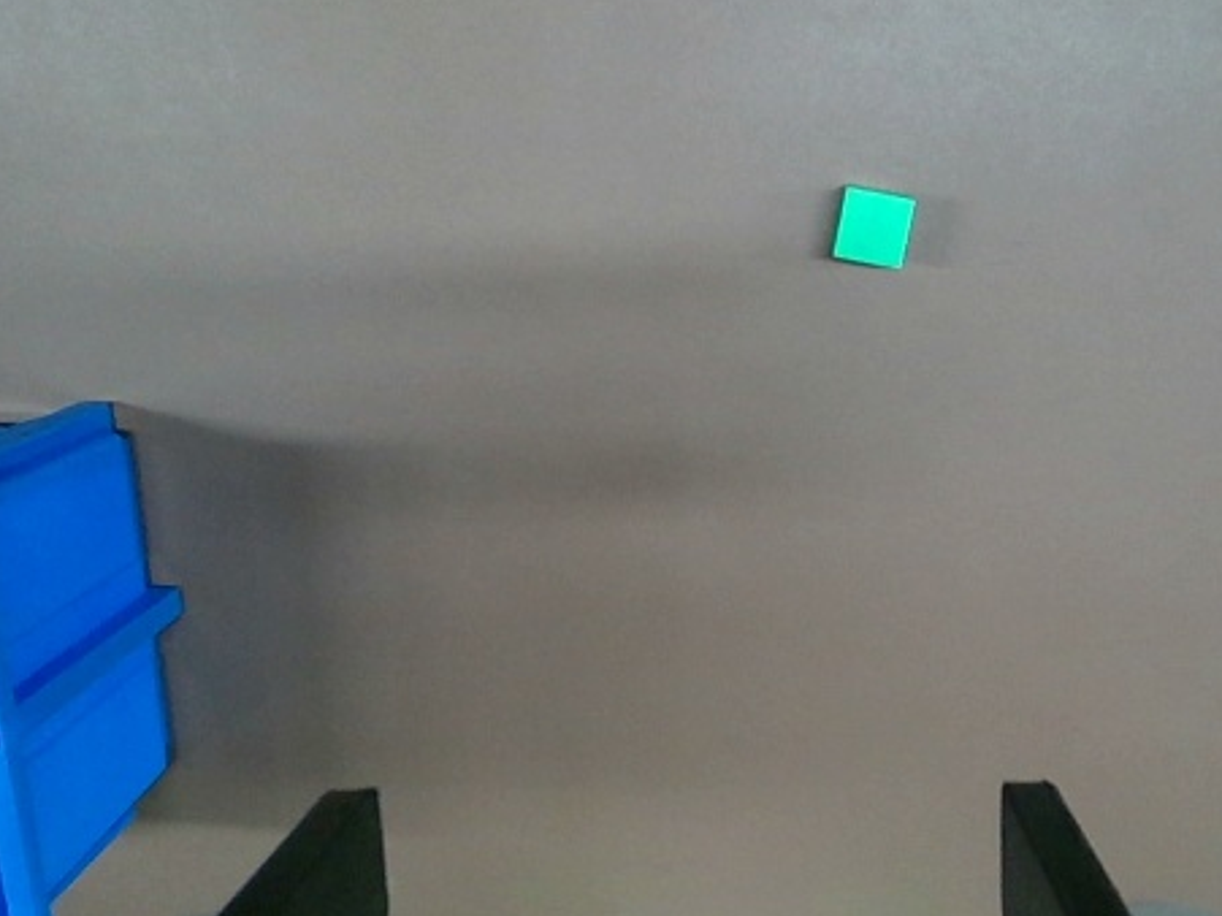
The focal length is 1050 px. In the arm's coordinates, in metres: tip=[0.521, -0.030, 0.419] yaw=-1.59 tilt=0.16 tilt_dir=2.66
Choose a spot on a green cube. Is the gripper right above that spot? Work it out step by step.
Green cube: at (876, 229)
Going straight down, the gripper lands at: (789, 333)
Gap right in the picture ≈ 0.045 m
Gap up in the picture ≈ 0.058 m
Picture right, in the arm's axes = (cos(yaw), sin(yaw)) = (cos(-1.59), sin(-1.59)) = (-0.019, -1.000)
Picture up, in the arm's axes = (-sin(yaw), cos(yaw)) = (1.000, -0.019)
Move = gap right · picture right + gap up · picture up = 0.045 · (-0.019, -1.000) + 0.058 · (1.000, -0.019) = (0.057, -0.046) m
New position = tip + move = (0.521, -0.030) + (0.057, -0.046) = (0.578, -0.076) m
Distance to move = √(0.057² + (-0.046)²) = 0.073 m
Lined up (within 0.02 m)? 0.073 ≥ 0.02, so no
